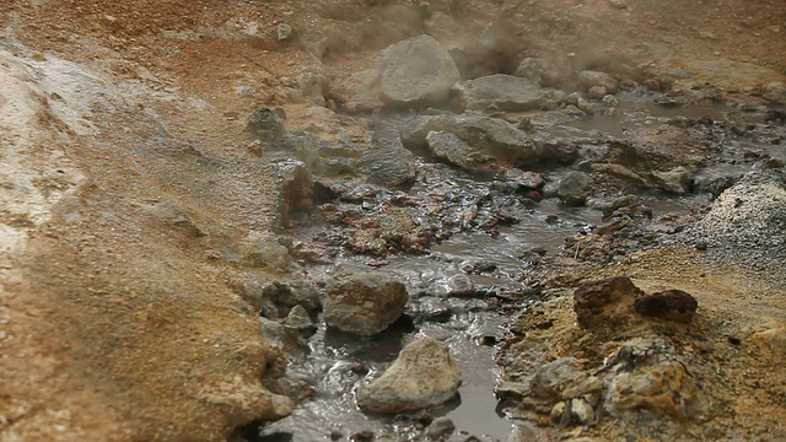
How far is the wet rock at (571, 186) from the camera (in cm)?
629.1
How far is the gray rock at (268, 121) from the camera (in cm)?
642.6
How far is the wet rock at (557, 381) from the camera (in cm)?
392.0
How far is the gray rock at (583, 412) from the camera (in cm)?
361.9
